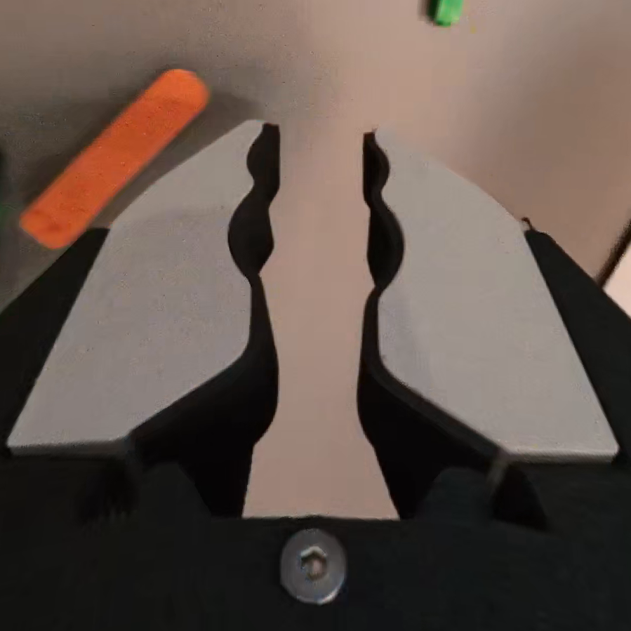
From the lens, the spot at pixel (184, 424) is about 7 centimeters away.
From the viewpoint of this photo, the spot at pixel (342, 121) is 18 centimeters away.
The spot at pixel (354, 99) lies at roughly 18 centimeters from the camera.
Weighing the spot at pixel (403, 390) against the spot at pixel (247, 227) for camera distance, the nearer is the spot at pixel (403, 390).
